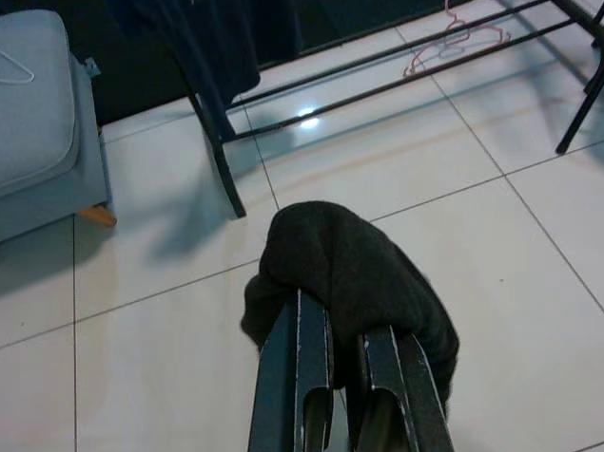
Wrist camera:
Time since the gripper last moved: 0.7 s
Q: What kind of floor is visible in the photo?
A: The floor is covered in large, pale, glossy tiles.
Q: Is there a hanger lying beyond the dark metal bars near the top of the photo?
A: Yes, there is.
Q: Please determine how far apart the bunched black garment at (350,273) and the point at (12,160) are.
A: 32.2 in
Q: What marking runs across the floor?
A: Thin dark grout lines
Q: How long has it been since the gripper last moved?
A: 0.7 s
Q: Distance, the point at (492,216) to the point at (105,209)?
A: 35.3 in
